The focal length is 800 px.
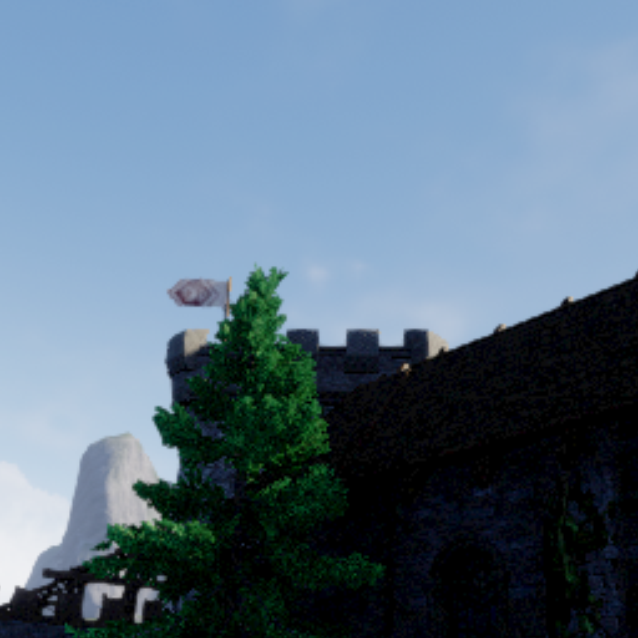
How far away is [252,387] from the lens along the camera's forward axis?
12915mm

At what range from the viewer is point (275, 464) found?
42.9 feet

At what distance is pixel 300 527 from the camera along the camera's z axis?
1237 cm

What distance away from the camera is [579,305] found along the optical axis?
49.6 ft

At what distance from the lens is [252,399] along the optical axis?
39.8ft

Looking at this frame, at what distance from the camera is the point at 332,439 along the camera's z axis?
16670mm

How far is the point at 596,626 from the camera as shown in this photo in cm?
1058

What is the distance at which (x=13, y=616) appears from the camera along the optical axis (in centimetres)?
3204

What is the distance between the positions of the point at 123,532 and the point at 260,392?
3.26 m

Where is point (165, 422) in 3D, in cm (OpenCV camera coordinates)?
(-258, 173, 1323)

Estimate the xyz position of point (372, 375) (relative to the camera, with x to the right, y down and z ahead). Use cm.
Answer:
(209, 254, 3473)

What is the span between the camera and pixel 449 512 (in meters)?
13.3

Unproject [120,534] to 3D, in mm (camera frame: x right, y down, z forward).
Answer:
(-2870, 3117, 11063)
